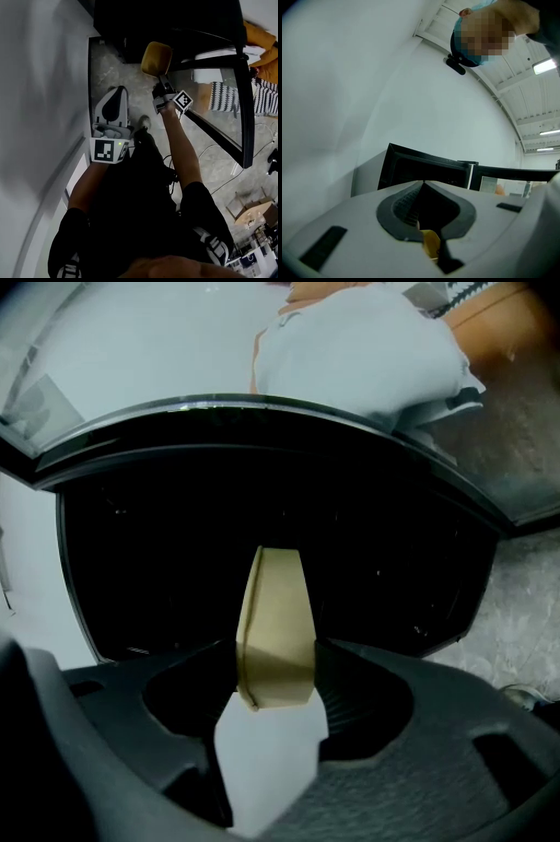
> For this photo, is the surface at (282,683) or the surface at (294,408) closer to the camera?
The surface at (282,683)
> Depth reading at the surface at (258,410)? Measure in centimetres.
10.5cm
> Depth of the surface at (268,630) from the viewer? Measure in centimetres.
9.6cm
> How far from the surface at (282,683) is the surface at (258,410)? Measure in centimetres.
19.8cm
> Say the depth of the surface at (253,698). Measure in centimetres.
8.6cm
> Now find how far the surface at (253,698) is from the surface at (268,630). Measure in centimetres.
4.7cm
